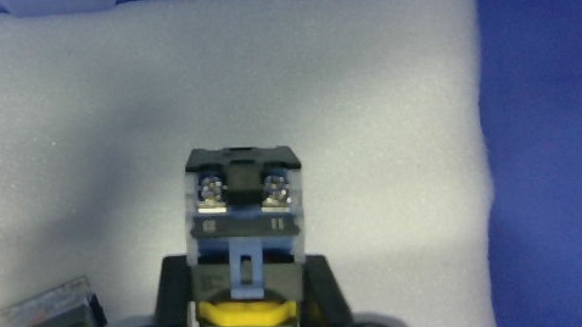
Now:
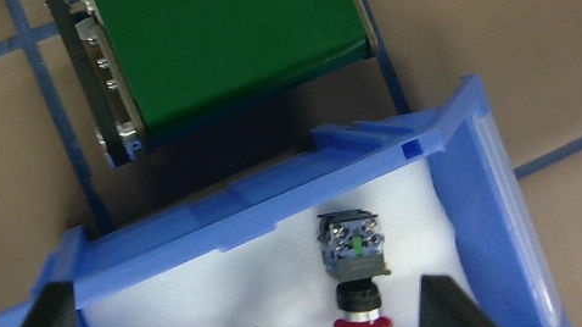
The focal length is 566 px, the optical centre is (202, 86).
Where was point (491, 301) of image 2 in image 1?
out of view
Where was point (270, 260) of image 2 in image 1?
[147, 154]
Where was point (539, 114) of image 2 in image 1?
out of view
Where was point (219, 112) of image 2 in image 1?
out of view
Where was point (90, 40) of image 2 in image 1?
out of view
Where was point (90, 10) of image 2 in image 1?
out of view
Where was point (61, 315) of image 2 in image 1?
on the gripper
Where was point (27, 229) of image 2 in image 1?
out of view
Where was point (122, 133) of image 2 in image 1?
out of view
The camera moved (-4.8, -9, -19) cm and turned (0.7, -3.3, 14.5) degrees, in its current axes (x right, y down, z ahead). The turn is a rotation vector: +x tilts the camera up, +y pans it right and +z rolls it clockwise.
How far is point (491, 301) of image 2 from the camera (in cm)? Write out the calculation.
Same point in image 1: out of view, so can't triangulate
Depth ≈ 40.0 cm
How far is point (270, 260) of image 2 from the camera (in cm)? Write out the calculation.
Same point in image 1: (147, 154)
Lens distortion: small
Without the rotation = (147, 154) rotated by (-0.7, 3.3, -14.5) degrees = (199, 168)
Parallax in y = 168 − 260 = -92 px
Pixels from centre = 168 − 86 = 82 px
Depth = (focal length × move down − pixels from centre × move ahead) / parallax = (566 × (-9) − 82 × (-19)) / (-92) = (-5094 − (-1558)) / (-92) = -3536 / (-92) = 38.4 cm
